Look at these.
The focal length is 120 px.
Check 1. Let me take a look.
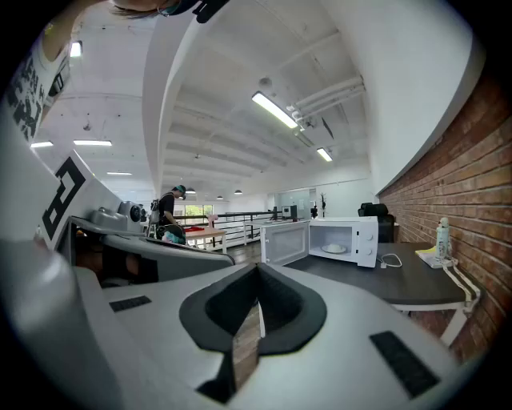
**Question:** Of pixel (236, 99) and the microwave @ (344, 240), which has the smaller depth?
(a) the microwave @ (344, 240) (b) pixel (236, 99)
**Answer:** a

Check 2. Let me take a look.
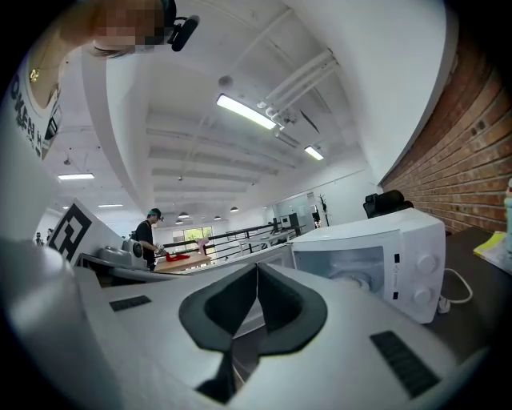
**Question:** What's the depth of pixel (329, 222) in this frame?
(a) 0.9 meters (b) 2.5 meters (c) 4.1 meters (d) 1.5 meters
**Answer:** c

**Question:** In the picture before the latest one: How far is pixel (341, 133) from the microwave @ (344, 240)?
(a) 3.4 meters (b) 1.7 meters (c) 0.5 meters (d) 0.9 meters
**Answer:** a

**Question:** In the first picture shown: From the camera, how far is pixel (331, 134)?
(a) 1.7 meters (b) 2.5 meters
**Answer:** b

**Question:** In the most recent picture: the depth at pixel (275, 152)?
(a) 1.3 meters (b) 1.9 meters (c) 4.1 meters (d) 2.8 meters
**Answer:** c

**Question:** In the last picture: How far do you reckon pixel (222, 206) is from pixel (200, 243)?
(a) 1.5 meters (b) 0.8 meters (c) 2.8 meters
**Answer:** c

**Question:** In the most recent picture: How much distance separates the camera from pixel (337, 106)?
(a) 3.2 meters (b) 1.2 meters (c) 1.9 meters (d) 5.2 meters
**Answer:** c

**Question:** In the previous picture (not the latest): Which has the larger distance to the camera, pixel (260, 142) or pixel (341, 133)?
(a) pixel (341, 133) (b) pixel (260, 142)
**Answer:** b

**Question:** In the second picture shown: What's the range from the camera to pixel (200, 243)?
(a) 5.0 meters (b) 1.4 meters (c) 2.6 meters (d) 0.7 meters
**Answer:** c

